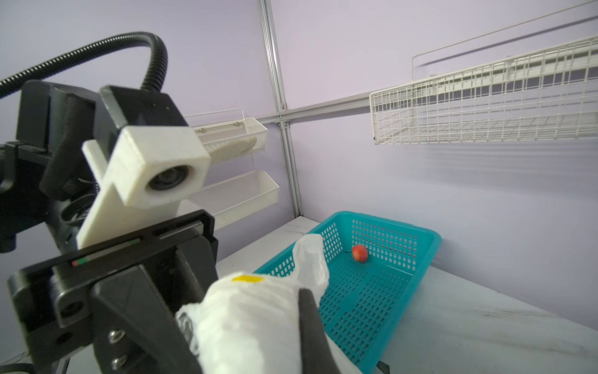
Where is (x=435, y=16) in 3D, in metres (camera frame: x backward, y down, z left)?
(-0.383, -0.281, -0.257)

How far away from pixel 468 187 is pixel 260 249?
1.916 ft

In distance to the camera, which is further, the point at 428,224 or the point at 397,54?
the point at 428,224

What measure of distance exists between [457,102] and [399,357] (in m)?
0.42

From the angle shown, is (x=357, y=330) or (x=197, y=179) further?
(x=357, y=330)

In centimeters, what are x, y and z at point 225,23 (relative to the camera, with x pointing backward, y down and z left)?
(-66.6, -46.6, 22.2)

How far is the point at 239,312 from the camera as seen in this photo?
6.3 cm

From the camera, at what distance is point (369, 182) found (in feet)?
1.99

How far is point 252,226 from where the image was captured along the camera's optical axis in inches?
31.26

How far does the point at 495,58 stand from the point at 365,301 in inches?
18.54

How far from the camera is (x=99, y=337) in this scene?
0.11 meters

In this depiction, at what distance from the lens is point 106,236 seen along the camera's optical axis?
11.7 cm

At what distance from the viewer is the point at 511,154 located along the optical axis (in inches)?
14.32

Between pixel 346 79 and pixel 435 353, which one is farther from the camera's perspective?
pixel 346 79

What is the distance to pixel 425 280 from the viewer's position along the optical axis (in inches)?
18.43

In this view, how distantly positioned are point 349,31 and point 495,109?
0.35 meters

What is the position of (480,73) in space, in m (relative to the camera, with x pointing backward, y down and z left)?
(-0.340, -0.163, -0.300)

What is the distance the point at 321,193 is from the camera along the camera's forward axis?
30.71 inches

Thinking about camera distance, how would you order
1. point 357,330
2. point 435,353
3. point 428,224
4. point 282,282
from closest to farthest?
1. point 282,282
2. point 435,353
3. point 357,330
4. point 428,224

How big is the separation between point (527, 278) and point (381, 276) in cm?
25.6

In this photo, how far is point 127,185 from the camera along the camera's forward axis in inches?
3.16

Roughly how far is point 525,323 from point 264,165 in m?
0.73

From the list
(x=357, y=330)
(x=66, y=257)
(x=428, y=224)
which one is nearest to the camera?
(x=66, y=257)
